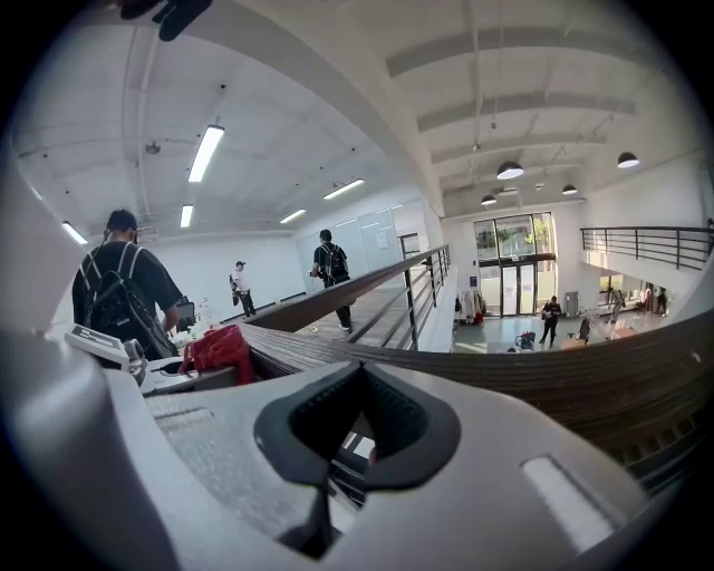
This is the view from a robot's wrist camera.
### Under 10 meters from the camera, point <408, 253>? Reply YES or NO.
YES.

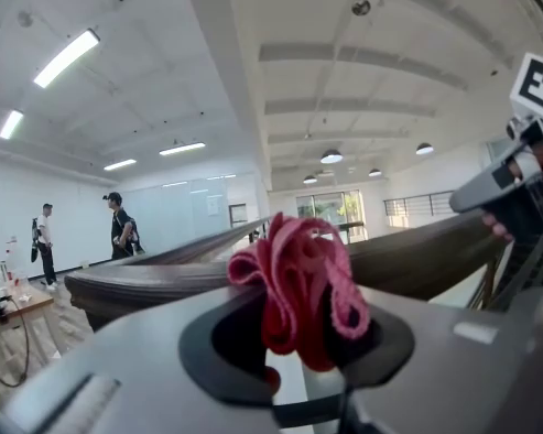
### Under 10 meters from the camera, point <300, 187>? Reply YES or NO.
YES.

